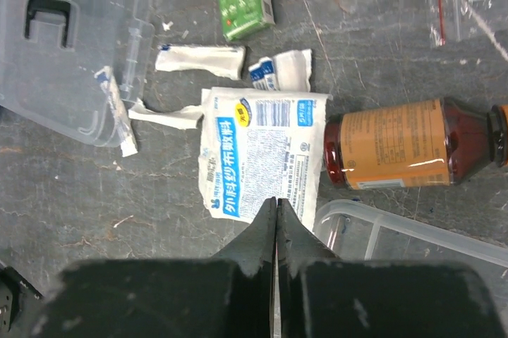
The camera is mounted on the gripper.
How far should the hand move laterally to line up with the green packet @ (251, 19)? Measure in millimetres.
Left by 17 millimetres
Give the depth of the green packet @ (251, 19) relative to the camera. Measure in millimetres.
Around 202 millimetres
